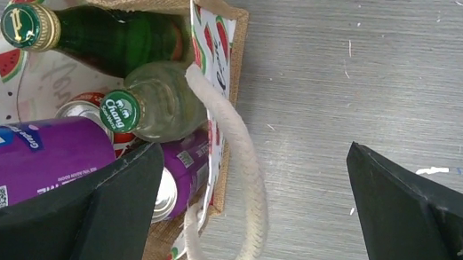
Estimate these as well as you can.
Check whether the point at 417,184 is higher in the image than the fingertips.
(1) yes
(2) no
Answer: 2
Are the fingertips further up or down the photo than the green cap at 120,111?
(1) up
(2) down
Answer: 2
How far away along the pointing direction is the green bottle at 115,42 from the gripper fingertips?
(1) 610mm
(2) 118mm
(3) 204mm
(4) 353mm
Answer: 2
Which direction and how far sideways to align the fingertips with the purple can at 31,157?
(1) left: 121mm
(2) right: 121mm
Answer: 1
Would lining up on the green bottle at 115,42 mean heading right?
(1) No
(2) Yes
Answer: 1
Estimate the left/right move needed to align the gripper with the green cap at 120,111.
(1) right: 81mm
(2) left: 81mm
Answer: 2
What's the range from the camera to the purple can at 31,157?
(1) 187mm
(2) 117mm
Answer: 1
